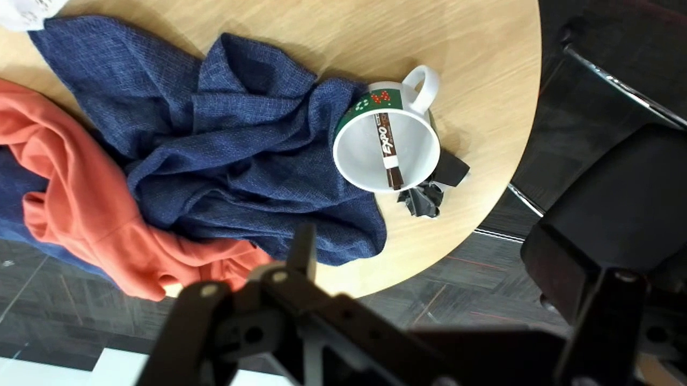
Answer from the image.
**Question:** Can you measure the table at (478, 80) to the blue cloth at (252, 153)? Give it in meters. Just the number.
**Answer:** 0.29

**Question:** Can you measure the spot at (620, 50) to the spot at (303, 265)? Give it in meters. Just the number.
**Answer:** 1.41

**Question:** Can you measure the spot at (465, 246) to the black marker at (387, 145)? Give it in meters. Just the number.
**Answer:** 1.47

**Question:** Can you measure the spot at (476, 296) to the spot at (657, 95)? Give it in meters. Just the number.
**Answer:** 1.23

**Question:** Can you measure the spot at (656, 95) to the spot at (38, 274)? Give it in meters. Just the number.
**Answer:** 2.85

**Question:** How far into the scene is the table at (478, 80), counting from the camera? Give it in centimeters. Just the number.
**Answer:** 47

